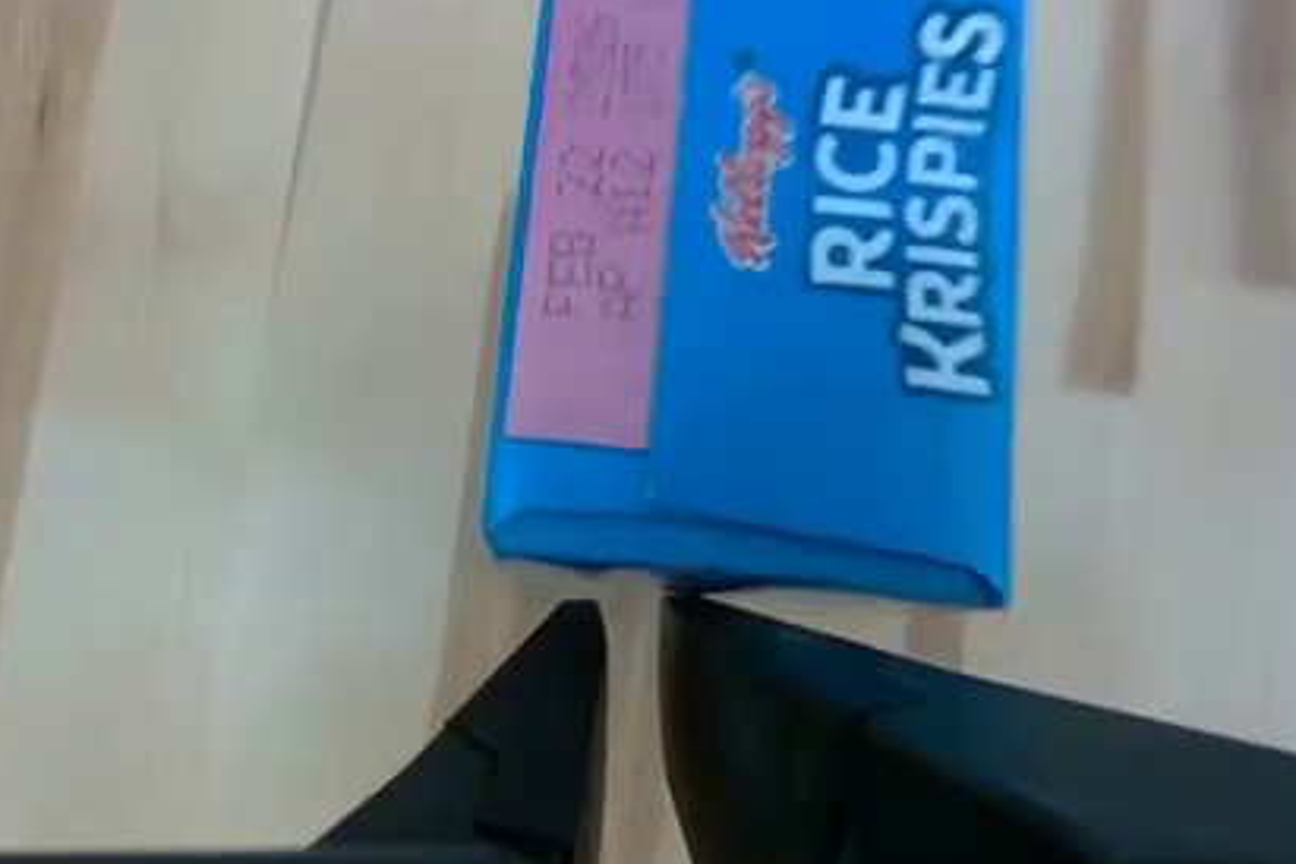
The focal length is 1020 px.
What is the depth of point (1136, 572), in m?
0.208
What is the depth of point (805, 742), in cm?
7.0
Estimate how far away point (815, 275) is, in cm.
8.9
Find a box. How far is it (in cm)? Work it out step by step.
Position in the image: (752, 433)
Edge pixels: (516, 235), (1014, 250)
Size in the image = sqrt((1014 - 516)^2 + (250 - 235)^2) = 498 px
Real size: about 4.4 cm
Distance from the camera = focal length * real size / size in the image = 1020 * 4.4 / 498 = 9.0 cm
